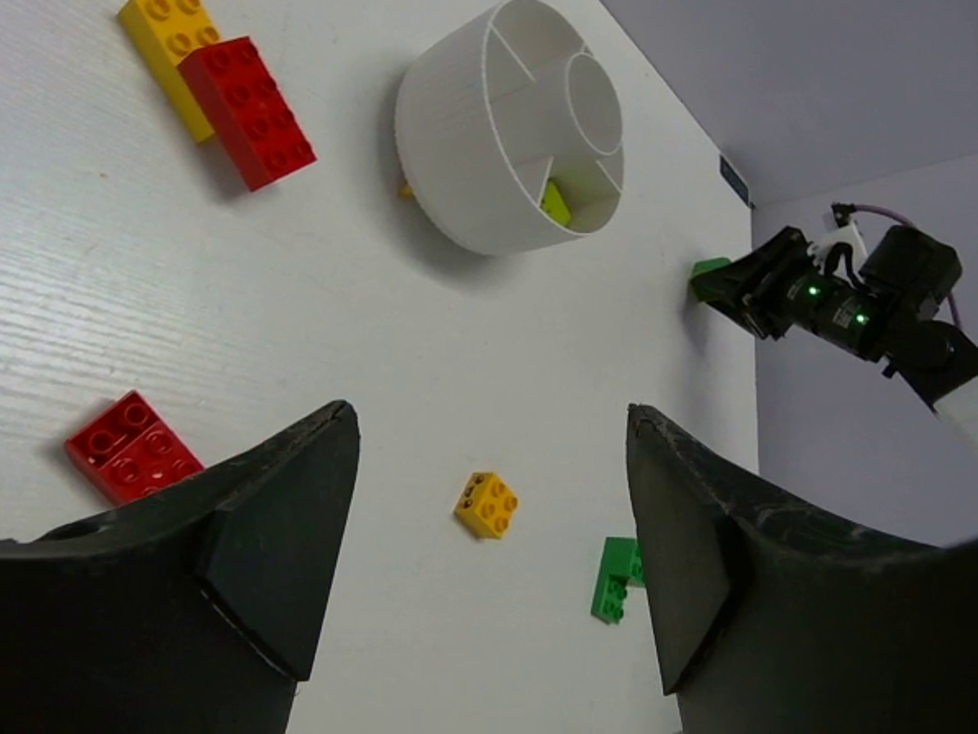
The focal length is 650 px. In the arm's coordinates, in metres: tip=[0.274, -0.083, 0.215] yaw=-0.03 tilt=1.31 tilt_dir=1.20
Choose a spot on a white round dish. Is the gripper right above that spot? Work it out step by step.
White round dish: at (466, 145)
Spot straight below the gripper: (146, 457)
Gap right in the picture: about 0.118 m
Gap up in the picture: about 0.177 m
Picture right, in the arm's axes = (cos(yaw), sin(yaw)) = (cos(-0.03), sin(-0.03)) = (1.000, -0.030)
Picture up, in the arm's axes = (-sin(yaw), cos(yaw)) = (0.030, 1.000)
Move = gap right * picture right + gap up * picture up = 0.118 * (1.000, -0.030) + 0.177 * (0.030, 1.000) = (0.123, 0.173) m
New position = tip + move = (0.274, -0.083) + (0.123, 0.173) = (0.397, 0.090) m
Distance to move = sqrt(0.123^2 + 0.173^2) = 0.212 m
Lined up (within 0.02 m)? 0.212 >= 0.02, so no
